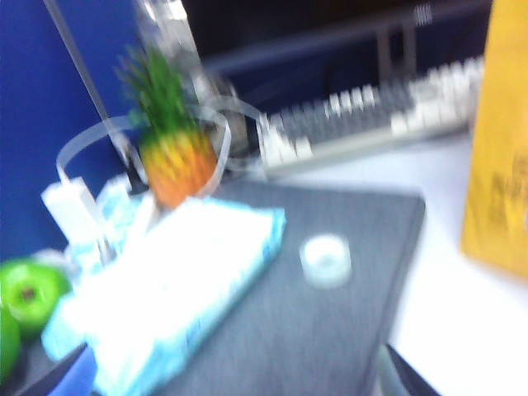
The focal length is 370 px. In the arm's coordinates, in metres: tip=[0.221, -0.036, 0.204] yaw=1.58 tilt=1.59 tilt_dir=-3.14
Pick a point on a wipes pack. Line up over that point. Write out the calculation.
Wipes pack: pixel (165, 289)
Going straight down, the gripper lands: below the image
Error right in the image ≈ -0.113 m
Error up in the image ≈ 0.175 m
Image right, in the arm's axes = (cos(yaw), sin(yaw)) = (cos(1.58), sin(1.58)) = (-0.009, 1.000)
Image up, in the arm's axes = (-sin(yaw), cos(yaw)) = (-1.000, -0.009)
Move = error right × image right + error up × image up = -0.113 × (-0.009, 1.000) + 0.175 × (-1.000, -0.009) = (-0.174, -0.115) m
Goal = tip + move = (0.221, -0.036) + (-0.174, -0.115) = (0.047, -0.151) m
Distance to move = √((-0.174)² + (-0.115)²) = 0.209 m
Lined up already (within 0.02 m)? 0.209 ≥ 0.02, so no
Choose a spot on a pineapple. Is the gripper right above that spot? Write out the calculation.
Pineapple: pixel (174, 157)
Going straight down, the gripper lands: below the image
Error right in the image ≈ -0.144 m
Error up in the image ≈ 0.393 m
Image right, in the arm's axes = (cos(yaw), sin(yaw)) = (cos(1.58), sin(1.58)) = (-0.009, 1.000)
Image up, in the arm's axes = (-sin(yaw), cos(yaw)) = (-1.000, -0.009)
Move = error right × image right + error up × image up = -0.144 × (-0.009, 1.000) + 0.393 × (-1.000, -0.009) = (-0.392, -0.148) m
Goal = tip + move = (0.221, -0.036) + (-0.392, -0.148) = (-0.171, -0.184) m
Distance to move = √((-0.392)² + (-0.148)²) = 0.419 m
Lined up (within 0.02 m)? 0.419 ≥ 0.02, so no
